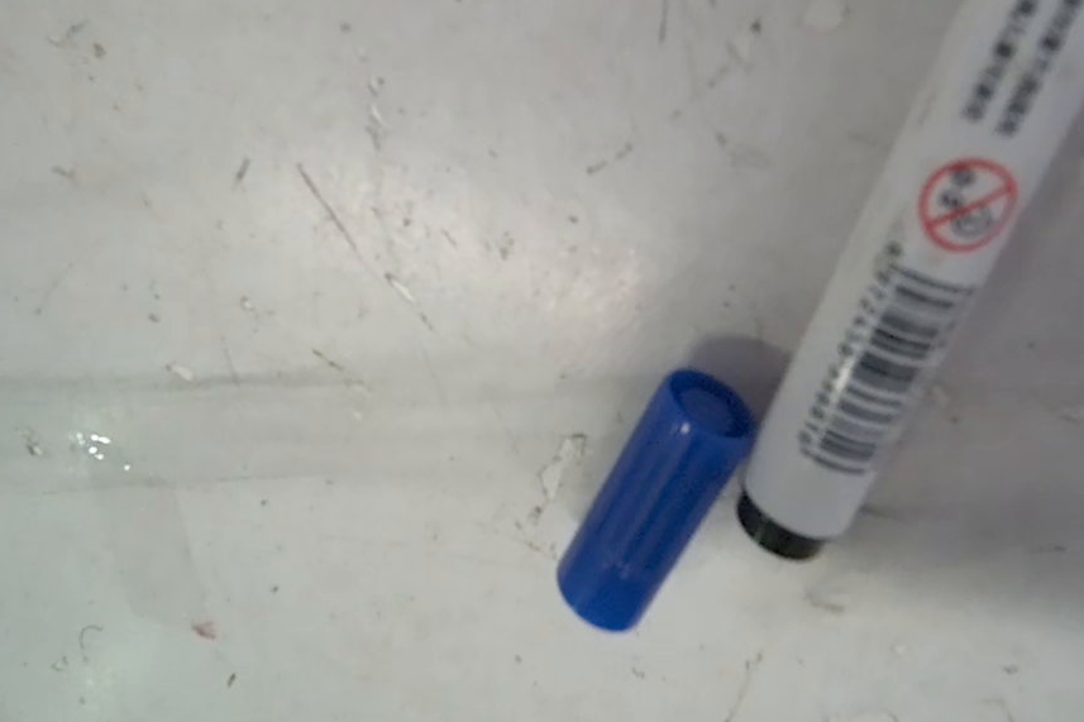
the blue cap at (691,440) physical width	0.5 inches.
real length of the blue cap at (691,440)	1.4 inches.
lens-to-blue cap at (691,440) distance	4.0 inches.
